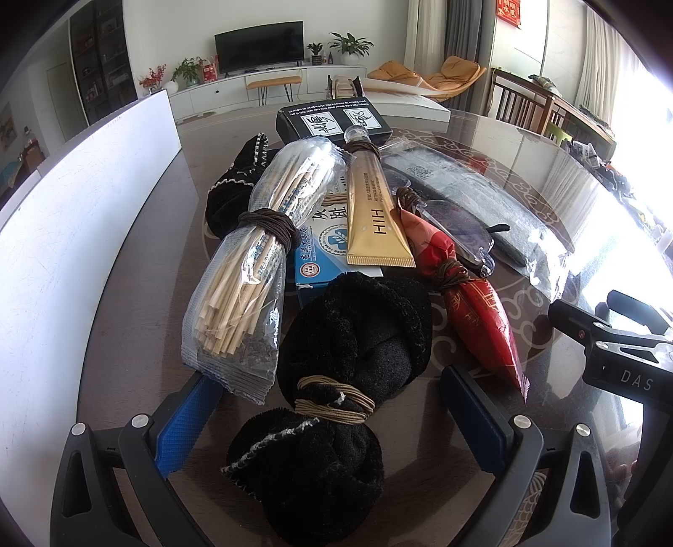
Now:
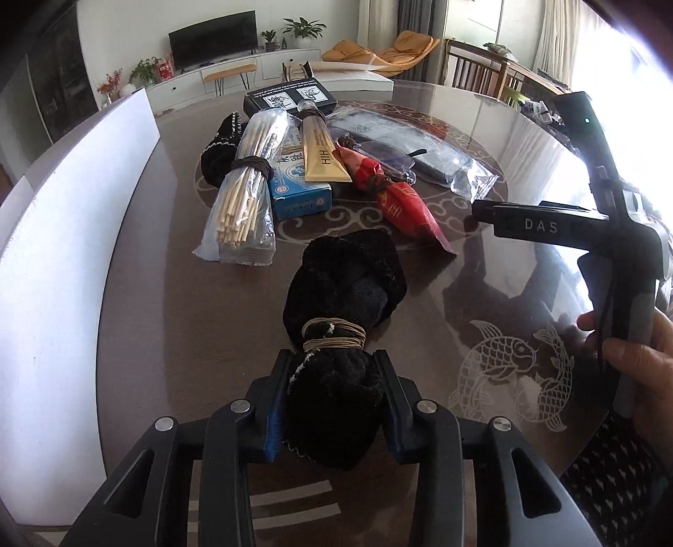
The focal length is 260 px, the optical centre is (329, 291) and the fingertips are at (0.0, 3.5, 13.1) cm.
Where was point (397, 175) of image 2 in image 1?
[473, 263]
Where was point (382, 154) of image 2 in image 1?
[452, 222]
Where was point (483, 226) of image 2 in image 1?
[557, 335]
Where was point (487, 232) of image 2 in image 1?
[559, 343]
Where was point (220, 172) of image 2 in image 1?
[230, 220]
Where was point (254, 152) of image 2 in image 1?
[271, 202]
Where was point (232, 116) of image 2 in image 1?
[256, 139]
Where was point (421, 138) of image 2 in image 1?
[492, 195]
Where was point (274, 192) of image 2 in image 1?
[298, 273]
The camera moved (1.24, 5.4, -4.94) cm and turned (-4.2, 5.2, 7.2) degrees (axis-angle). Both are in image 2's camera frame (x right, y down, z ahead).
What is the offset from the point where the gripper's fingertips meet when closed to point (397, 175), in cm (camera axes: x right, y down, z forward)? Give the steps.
Match in image 1: (473, 263)
Lens distortion: too large to triangulate
Depth by eye ~ 18.4 cm
Right of the camera ~ 5.3 cm
Down from the camera ~ -9.1 cm
Offset = (right, down, depth) - fingertips = (5.3, -9.1, 18.4) - (0.0, 3.5, 13.1) = (5.3, -12.6, 5.3) cm
Between the fingers? no
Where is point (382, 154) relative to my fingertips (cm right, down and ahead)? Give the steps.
Match in image 1: (452, 222)
Lens distortion: too large to triangulate
Depth by eye ~ 21.9 cm
Right of the camera ~ 5.0 cm
Down from the camera ~ -13.0 cm
Offset = (right, down, depth) - fingertips = (5.0, -13.0, 21.9) - (0.0, 3.5, 13.1) = (5.0, -16.5, 8.8) cm
Between the fingers? no
